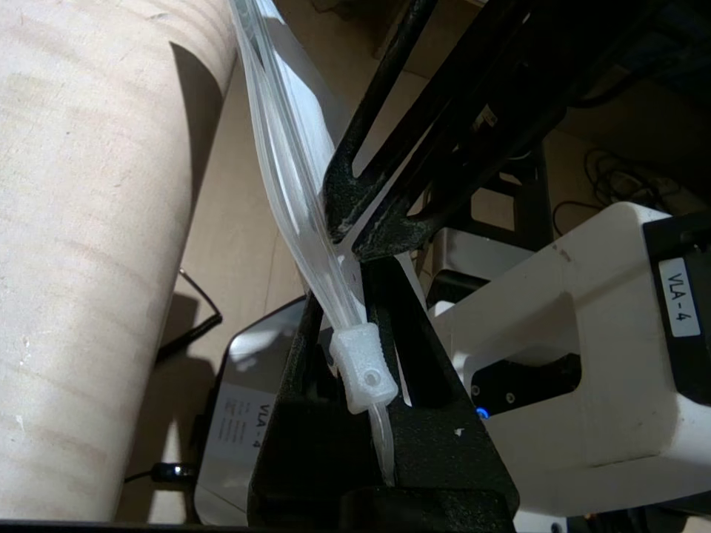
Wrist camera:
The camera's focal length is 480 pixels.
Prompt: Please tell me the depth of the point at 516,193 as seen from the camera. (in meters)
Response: 0.589

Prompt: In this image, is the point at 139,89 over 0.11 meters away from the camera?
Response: Yep

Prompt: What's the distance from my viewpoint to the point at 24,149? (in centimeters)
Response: 20.4

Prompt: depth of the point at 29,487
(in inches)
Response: 6.4

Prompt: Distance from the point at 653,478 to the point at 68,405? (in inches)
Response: 12.4

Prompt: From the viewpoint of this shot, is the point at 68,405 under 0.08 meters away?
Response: Nope

